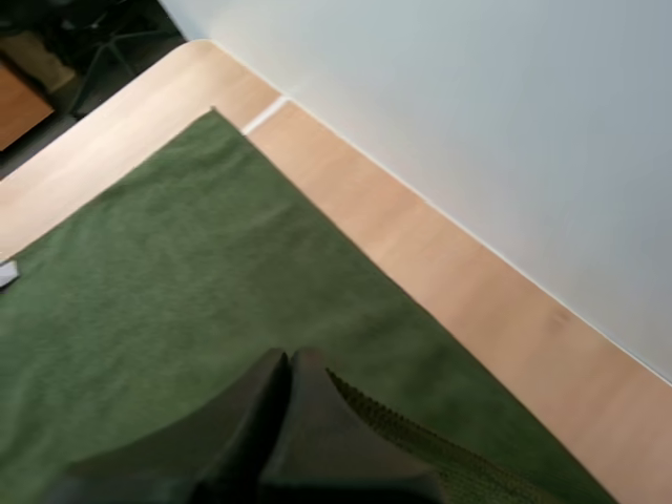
- What's the camera's distance to the spot at pixel (538, 29)? [cm] Digits only.
= 13.4
- Which of the two, the spot at pixel (160, 274) or the spot at pixel (548, 277), is further from the camera?
= spot at pixel (160, 274)
- the spot at pixel (263, 23) vs the spot at pixel (542, 205), which is further away
= spot at pixel (263, 23)
- Say the depth of the spot at pixel (144, 35). [cm] Digits only.
= 174.0
- how about the spot at pixel (332, 300), is it farther than 19 cm from the camera
True or false?
= True
